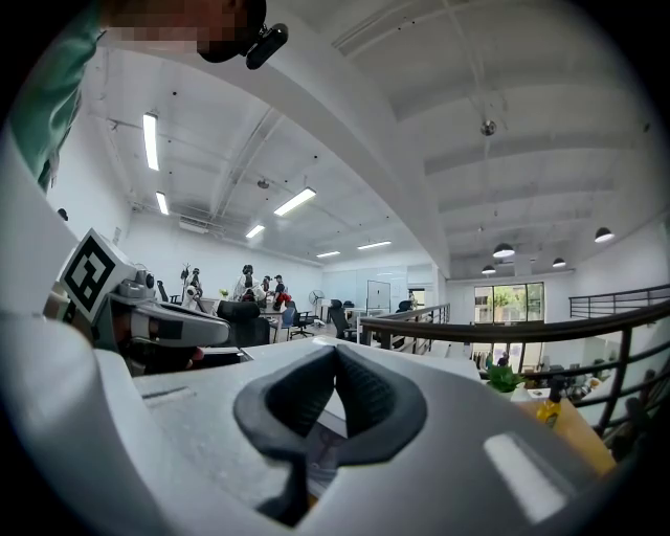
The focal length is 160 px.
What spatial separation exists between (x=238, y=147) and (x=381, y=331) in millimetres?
3397

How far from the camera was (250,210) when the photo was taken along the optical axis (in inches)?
156.20

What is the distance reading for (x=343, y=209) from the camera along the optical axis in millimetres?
3860

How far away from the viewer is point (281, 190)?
10.678 ft

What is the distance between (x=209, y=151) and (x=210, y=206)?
2003 millimetres

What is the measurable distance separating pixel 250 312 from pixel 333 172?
2.82 m

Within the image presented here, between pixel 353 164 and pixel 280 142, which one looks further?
pixel 280 142

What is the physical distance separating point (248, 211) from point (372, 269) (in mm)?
4389

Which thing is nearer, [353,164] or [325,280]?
[353,164]

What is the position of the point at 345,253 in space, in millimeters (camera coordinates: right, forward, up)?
(379, 5871, 456)

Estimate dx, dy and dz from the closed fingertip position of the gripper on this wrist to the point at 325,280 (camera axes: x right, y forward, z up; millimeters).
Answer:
(-417, 6008, -498)

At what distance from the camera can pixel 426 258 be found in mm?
4672

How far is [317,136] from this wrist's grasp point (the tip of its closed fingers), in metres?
1.25

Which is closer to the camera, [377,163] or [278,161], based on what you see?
[377,163]

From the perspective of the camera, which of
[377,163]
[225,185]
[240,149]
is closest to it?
[377,163]

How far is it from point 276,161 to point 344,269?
4.24 metres

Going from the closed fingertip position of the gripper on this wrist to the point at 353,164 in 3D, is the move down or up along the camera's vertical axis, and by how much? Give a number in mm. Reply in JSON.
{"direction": "up", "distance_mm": 887}

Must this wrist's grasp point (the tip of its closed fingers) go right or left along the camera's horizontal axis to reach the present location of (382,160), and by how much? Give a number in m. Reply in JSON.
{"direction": "right", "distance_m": 0.407}

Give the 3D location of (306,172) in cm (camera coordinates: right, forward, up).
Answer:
(-59.1, 284.1, 187.1)

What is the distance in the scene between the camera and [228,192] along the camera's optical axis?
10.440 ft

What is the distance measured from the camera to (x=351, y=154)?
106.3 cm

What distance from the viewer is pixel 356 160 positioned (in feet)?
3.68

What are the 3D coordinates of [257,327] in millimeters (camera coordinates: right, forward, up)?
(-728, 1313, -565)

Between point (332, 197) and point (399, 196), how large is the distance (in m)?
2.20

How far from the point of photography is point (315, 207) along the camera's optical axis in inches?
149.68

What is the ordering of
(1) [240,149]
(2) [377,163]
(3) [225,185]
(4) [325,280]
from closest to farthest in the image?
(2) [377,163], (1) [240,149], (3) [225,185], (4) [325,280]

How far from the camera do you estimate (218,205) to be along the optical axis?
3.51 meters
